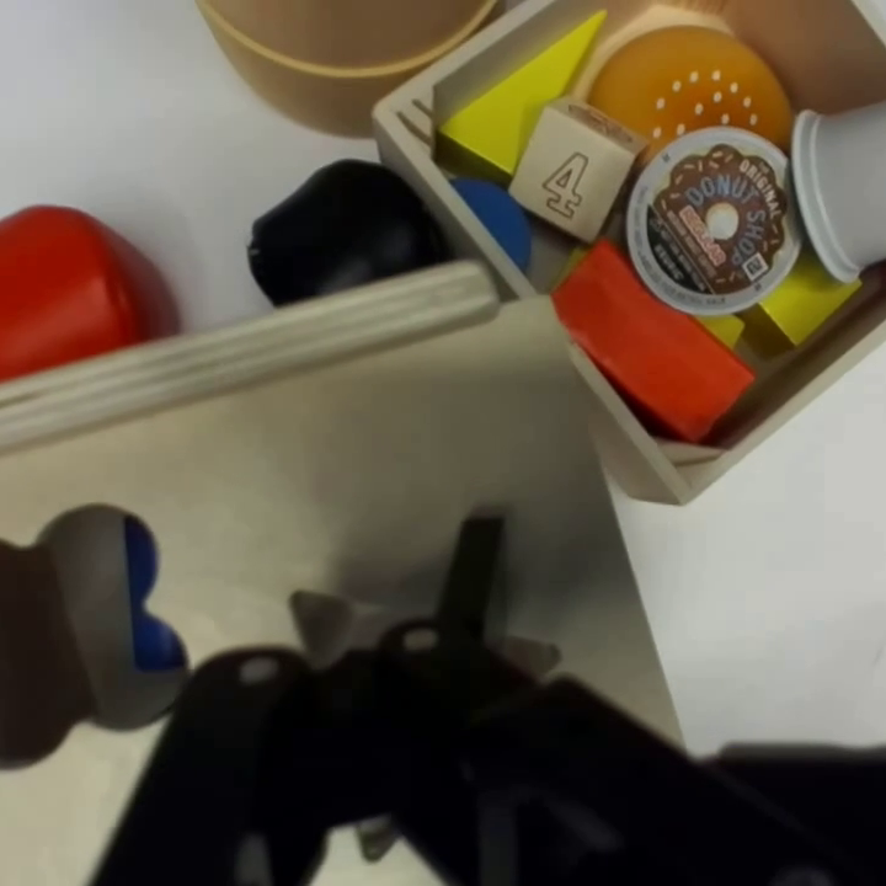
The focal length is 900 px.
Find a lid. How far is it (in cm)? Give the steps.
Position in the image: (713, 217)
Opposite edges: (695, 132), (726, 313)
Apparent size = sqrt((726 - 695)**2 + (313 - 132)**2) = 184 px
True size ~ 4.9 cm
Depth = focal length * true size / apparent size = 900 * 4.9 / 184 = 24.0 cm
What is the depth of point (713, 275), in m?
0.248
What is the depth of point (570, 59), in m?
0.270
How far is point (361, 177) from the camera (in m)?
0.247
